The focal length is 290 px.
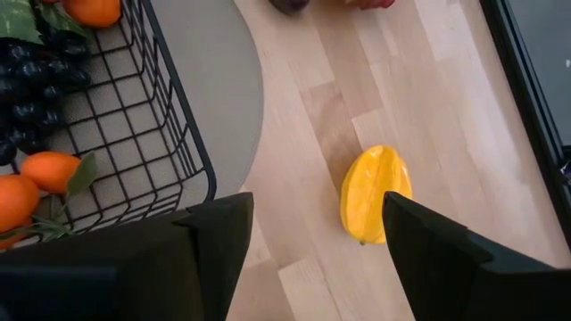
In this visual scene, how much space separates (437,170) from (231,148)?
25.2 centimetres

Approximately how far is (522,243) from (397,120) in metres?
0.243

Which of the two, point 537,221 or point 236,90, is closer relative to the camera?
point 236,90

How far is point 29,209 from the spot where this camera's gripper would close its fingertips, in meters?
0.203

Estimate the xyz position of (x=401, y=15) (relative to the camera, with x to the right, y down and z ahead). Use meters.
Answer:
(0.144, -0.180, 0.356)

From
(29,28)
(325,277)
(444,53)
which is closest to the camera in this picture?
(29,28)

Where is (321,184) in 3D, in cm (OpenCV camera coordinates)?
(4.1, 2.5, 32.2)

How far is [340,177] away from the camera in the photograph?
327mm

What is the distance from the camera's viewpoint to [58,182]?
22.2 cm

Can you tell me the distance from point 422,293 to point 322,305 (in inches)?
10.68

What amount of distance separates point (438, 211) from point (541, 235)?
0.550ft

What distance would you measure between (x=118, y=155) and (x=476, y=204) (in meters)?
0.420

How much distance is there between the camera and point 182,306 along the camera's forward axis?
0.063 m

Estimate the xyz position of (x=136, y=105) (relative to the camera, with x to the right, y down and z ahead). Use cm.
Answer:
(-14.3, -5.5, 28.1)

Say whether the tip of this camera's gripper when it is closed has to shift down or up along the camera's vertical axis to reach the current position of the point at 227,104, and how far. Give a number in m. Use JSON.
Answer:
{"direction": "up", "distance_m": 0.078}

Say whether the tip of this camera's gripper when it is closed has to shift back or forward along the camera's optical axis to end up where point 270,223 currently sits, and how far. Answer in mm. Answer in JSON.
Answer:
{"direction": "forward", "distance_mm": 197}

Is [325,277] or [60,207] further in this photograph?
[325,277]

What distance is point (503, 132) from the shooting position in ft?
1.262

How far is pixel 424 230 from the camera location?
0.234ft

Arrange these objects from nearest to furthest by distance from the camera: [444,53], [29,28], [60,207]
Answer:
[29,28] → [60,207] → [444,53]

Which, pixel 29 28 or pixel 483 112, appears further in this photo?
pixel 483 112

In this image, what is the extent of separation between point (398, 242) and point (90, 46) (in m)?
0.316

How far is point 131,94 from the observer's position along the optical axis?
280 millimetres

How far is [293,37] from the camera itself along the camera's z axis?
323 mm

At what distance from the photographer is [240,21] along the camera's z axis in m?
0.309

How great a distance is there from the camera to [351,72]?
337 mm

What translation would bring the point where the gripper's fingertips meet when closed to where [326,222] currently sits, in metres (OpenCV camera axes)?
(0.036, 0.048, 0.212)
